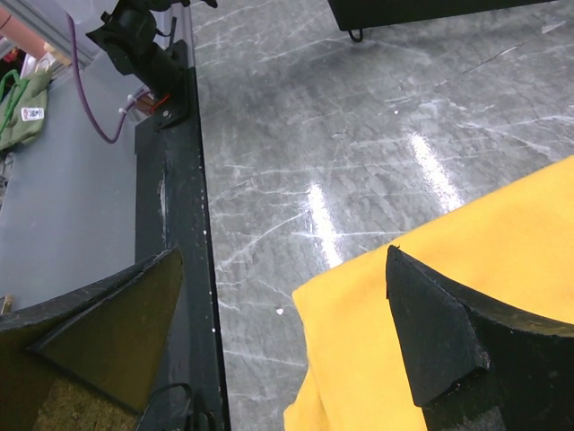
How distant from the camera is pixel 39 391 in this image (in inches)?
2.68

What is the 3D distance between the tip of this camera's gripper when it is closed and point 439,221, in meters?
0.19

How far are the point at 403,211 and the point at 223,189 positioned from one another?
0.23 metres

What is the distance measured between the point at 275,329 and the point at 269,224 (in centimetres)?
11.5

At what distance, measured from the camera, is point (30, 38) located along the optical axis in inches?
35.86

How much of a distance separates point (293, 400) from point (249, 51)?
48.7 centimetres

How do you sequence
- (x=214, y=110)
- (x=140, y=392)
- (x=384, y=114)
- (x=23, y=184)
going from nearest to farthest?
1. (x=140, y=392)
2. (x=384, y=114)
3. (x=214, y=110)
4. (x=23, y=184)

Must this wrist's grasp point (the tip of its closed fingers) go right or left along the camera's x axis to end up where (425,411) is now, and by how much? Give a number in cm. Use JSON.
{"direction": "right", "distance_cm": 4.4}

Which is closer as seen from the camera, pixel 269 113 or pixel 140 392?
pixel 140 392

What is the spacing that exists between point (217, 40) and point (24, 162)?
20.21 inches

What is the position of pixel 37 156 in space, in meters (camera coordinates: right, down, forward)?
(-0.545, -0.121, 0.740)

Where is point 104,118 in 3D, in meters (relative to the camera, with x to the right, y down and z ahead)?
(-0.361, -0.180, 0.666)

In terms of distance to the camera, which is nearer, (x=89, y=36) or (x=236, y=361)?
(x=236, y=361)

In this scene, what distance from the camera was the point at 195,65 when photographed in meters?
0.61

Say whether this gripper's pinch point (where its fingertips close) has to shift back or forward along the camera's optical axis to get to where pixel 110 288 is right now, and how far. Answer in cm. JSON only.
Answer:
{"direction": "back", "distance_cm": 5.2}

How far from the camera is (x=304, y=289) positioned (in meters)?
0.32

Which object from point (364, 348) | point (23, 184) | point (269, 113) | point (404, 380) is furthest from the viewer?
point (23, 184)

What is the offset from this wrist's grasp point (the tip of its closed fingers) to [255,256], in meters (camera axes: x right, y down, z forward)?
(-0.037, 0.029, 0.242)

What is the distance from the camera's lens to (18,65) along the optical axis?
1037mm

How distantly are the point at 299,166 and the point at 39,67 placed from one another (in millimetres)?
873

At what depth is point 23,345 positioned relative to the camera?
0.06m

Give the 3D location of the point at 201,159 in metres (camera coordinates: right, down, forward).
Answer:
(-0.130, -0.077, 0.498)

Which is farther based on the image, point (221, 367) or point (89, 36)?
point (89, 36)

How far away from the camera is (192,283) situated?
0.41 metres

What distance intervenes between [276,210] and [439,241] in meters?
0.18

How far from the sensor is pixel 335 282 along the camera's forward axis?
0.31 meters

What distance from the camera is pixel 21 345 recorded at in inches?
2.51
